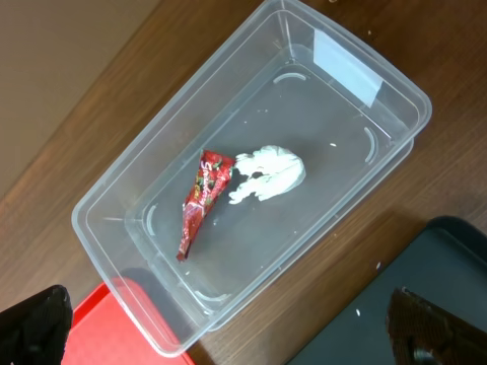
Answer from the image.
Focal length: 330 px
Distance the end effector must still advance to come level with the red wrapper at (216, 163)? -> 11.3 in.
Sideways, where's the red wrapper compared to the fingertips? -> Left 0.6 in.
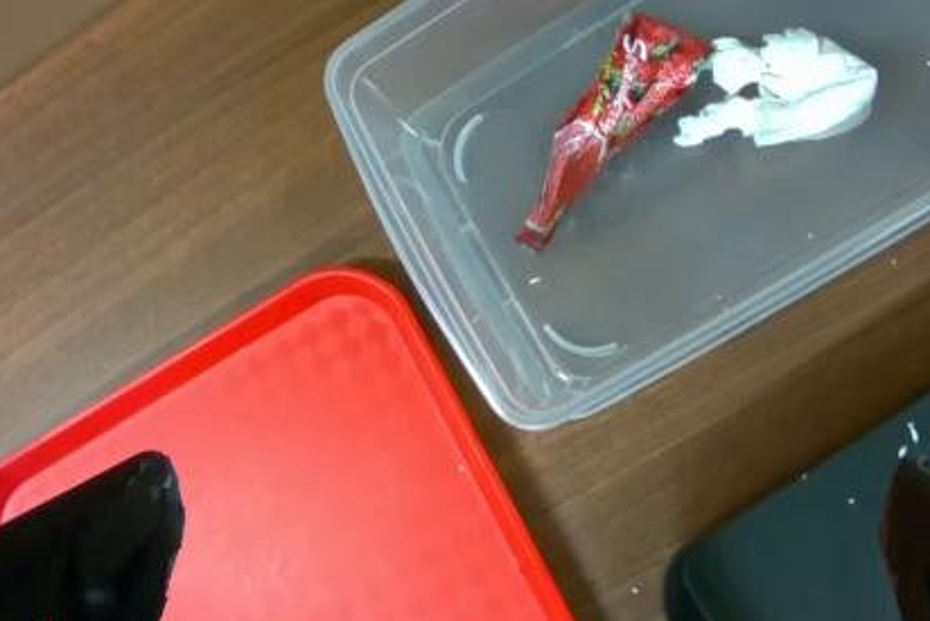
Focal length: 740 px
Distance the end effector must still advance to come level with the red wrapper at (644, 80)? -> 11.7 in.
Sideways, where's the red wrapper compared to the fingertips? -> Right 2.2 in.
